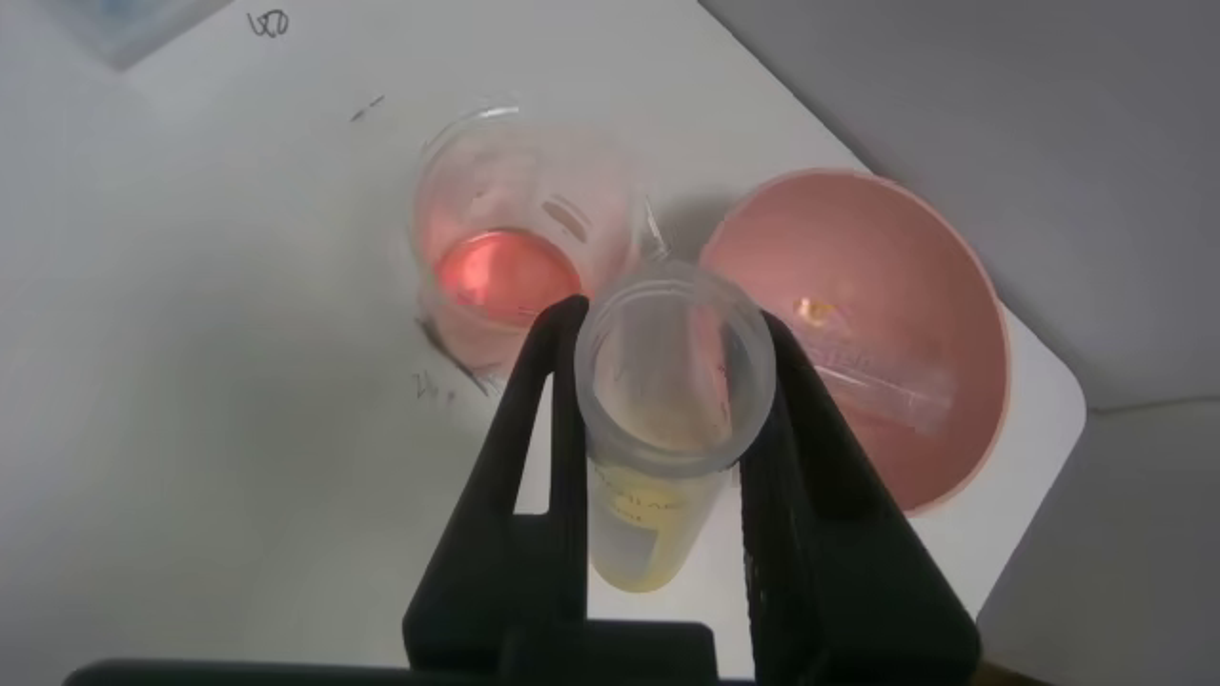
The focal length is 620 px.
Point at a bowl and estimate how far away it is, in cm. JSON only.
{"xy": [841, 250], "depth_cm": 30.6}
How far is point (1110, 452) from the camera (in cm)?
40.4
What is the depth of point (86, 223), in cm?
26.2
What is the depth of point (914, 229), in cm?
28.6
